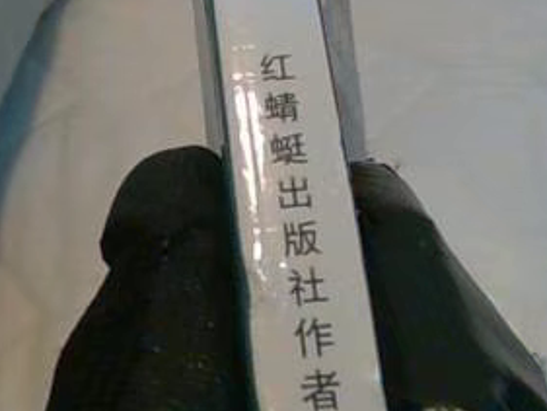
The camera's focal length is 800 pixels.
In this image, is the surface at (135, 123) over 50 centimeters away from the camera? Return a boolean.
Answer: False
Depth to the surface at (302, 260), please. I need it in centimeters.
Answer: 6.6 centimeters
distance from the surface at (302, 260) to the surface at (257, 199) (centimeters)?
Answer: 0.6 centimeters
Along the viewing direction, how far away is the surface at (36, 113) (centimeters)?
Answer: 41.0 centimeters
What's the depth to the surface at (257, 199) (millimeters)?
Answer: 68 millimeters
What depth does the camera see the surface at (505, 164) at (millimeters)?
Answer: 352 millimeters
